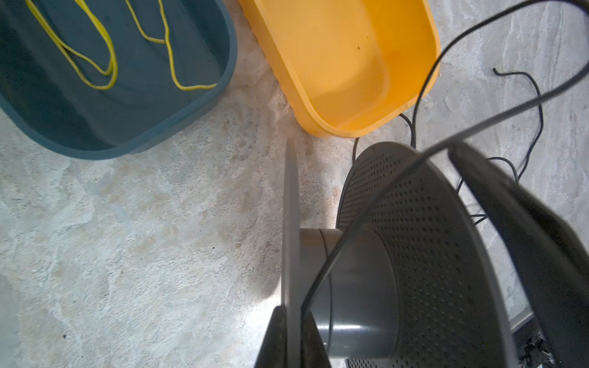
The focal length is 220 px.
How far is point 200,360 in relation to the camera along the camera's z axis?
23.0 cm

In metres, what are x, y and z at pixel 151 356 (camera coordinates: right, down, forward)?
(-0.153, 0.173, 0.217)

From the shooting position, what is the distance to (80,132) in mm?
182

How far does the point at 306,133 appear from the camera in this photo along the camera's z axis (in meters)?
0.262

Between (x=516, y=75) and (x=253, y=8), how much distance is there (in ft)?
1.383

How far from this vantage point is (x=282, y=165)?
25.5 centimetres

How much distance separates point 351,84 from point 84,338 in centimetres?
38.8

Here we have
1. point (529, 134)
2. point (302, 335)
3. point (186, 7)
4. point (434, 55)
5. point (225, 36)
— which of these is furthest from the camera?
point (529, 134)

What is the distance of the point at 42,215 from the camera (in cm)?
19.0

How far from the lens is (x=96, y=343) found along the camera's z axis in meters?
0.202

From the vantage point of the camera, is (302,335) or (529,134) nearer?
(302,335)

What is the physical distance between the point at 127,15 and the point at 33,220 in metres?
0.200

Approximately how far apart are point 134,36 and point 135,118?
2.82 inches

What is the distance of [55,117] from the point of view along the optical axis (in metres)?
0.167

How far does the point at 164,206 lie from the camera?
0.219m

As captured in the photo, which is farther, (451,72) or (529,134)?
(529,134)

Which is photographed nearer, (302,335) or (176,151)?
(302,335)

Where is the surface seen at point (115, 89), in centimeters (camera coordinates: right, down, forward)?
(-17.1, -8.4, 20.2)

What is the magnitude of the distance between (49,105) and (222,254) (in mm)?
190

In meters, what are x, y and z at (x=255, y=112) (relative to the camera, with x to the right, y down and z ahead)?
(-0.045, -0.075, 0.245)

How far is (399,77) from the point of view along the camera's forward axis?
0.269 m

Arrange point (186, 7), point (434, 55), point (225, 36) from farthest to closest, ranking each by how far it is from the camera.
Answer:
1. point (434, 55)
2. point (186, 7)
3. point (225, 36)

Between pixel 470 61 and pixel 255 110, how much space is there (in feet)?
1.078
